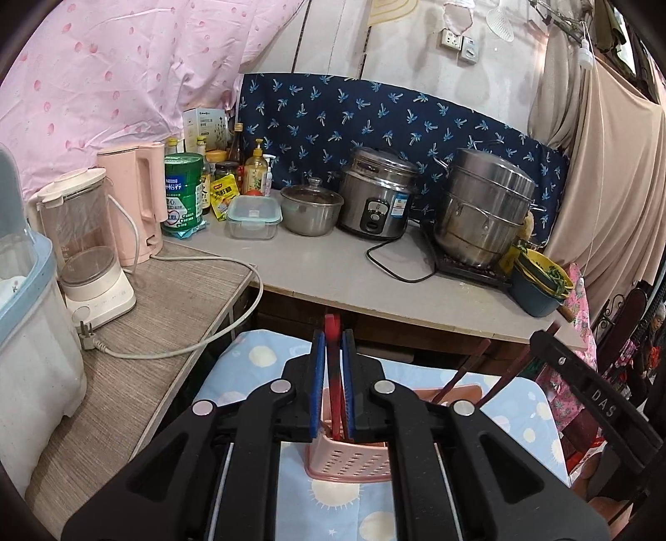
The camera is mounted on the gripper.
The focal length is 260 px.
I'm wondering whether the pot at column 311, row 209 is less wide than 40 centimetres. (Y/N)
Y
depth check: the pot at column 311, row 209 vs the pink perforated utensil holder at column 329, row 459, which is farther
pot
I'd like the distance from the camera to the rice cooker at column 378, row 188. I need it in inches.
27.5
